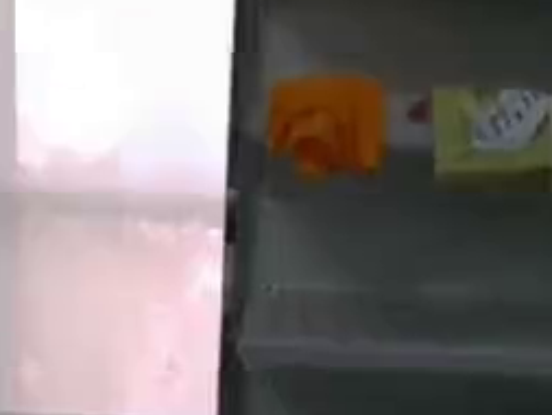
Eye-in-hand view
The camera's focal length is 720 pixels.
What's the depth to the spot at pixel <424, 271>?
Somewhere near 61.3 in.
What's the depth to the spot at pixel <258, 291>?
Somewhere near 60.4 in.
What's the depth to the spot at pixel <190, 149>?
Somewhere near 68.9 in.
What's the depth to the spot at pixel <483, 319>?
Somewhere near 54.8 in.
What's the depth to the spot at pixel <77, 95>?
Somewhere near 69.4 in.
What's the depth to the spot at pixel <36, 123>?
Somewhere near 69.7 in.
